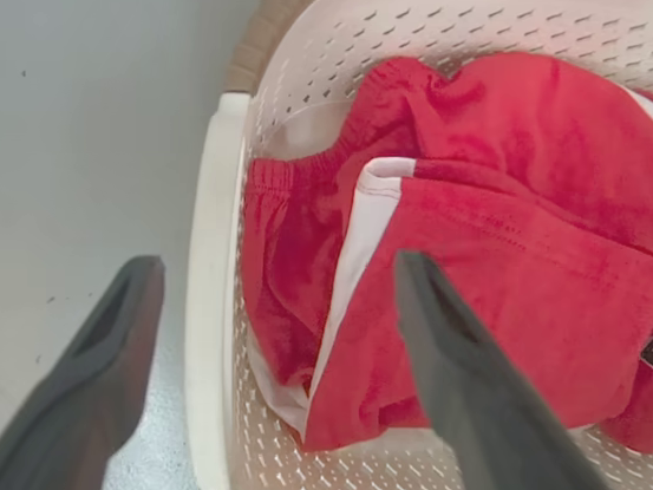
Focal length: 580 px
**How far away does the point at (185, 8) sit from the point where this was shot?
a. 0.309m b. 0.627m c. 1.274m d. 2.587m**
a

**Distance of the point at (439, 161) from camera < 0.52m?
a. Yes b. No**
a

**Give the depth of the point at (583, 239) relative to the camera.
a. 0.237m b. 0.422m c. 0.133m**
a

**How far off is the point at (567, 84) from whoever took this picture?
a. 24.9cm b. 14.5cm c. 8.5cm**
a

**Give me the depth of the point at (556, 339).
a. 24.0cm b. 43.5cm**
a

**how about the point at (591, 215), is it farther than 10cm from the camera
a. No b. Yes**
b

